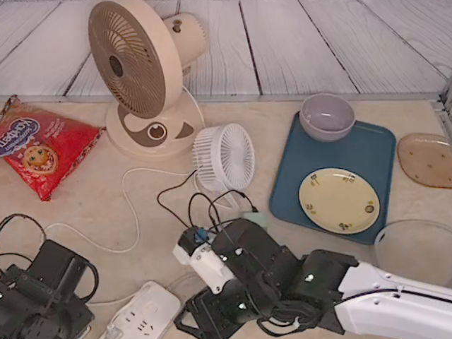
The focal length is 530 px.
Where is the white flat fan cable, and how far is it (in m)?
(130, 252), 0.981 m
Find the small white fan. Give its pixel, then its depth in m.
(224, 155), 0.985 m
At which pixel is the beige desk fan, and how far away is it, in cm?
(143, 56), 92.6 cm
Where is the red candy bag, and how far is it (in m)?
(44, 147), 1.063 m
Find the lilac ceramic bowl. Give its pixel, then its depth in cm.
(325, 119), 115.3 cm
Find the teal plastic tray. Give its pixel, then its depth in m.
(367, 149), 1.140 m
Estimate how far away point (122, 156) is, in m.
1.13
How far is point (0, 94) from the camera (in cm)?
126.5
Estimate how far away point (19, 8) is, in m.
1.10
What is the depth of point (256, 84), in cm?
124.8
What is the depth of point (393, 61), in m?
1.20
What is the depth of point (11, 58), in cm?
119.2
